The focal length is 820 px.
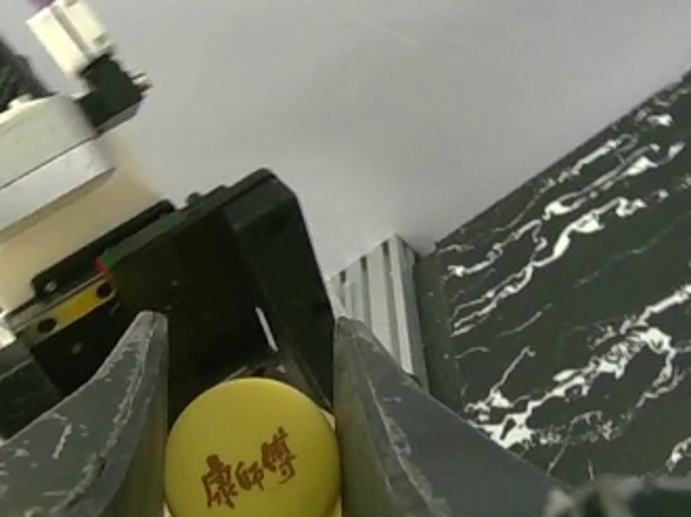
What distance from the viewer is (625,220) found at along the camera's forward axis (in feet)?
2.138

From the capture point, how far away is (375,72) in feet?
2.474

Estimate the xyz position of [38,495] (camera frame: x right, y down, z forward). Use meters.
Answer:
(-0.027, 0.021, 0.070)

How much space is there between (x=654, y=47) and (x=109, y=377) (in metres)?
0.718

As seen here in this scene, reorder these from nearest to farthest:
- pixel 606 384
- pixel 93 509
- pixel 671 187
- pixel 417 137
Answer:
pixel 93 509
pixel 606 384
pixel 671 187
pixel 417 137

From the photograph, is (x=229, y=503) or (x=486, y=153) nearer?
(x=229, y=503)

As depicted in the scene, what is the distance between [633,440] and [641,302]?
0.352ft

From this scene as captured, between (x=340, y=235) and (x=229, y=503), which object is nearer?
(x=229, y=503)

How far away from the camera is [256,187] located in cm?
24.8

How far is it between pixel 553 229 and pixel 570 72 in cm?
15.5

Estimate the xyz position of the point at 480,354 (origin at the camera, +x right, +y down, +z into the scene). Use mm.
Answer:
(107, 77, 671)

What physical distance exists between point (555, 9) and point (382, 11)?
0.489 ft

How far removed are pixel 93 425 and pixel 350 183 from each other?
744 mm

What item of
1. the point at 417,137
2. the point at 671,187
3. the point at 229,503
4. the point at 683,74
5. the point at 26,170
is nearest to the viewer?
the point at 229,503

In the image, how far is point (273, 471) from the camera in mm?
129

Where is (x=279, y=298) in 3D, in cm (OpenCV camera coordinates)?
(-2.1, 1.2, 25.3)

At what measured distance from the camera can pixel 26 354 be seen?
22.3cm

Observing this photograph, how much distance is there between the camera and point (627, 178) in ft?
2.226

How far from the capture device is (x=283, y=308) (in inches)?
10.00

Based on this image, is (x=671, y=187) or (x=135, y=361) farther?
(x=671, y=187)

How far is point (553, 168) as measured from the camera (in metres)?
0.753

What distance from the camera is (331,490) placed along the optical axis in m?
0.129

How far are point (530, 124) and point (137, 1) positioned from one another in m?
0.381
